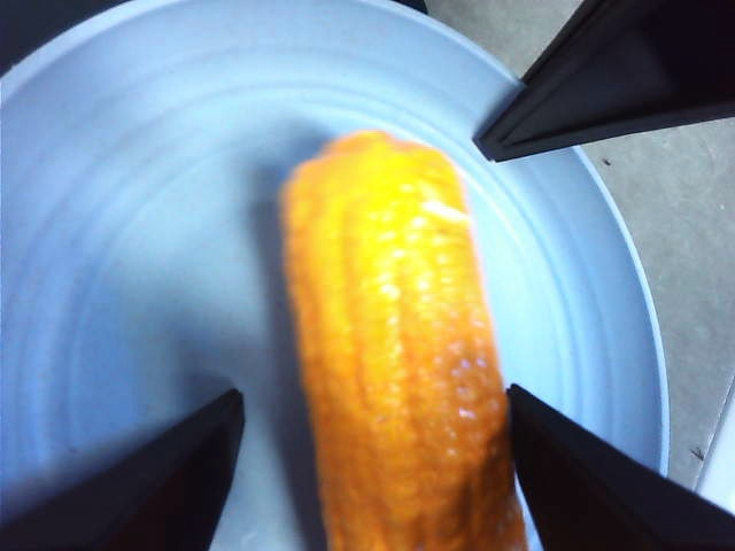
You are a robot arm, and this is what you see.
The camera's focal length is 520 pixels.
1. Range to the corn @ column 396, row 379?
Roughly 0.104 metres.
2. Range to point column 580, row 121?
Roughly 0.142 metres.
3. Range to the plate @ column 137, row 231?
Roughly 0.134 metres.
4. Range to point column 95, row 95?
Roughly 0.119 metres.
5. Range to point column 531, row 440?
Roughly 0.105 metres.
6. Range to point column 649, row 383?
Roughly 0.178 metres.
